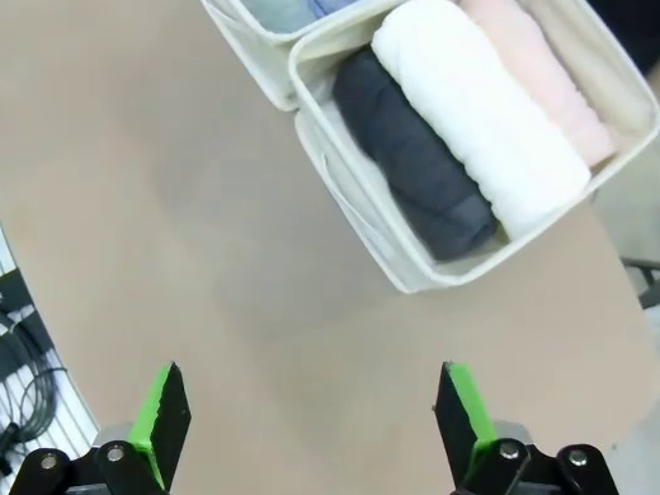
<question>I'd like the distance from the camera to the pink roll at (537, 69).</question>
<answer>0.400 metres</answer>
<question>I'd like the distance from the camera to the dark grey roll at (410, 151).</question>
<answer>0.389 metres</answer>
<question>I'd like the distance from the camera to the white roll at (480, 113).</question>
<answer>0.336 metres</answer>
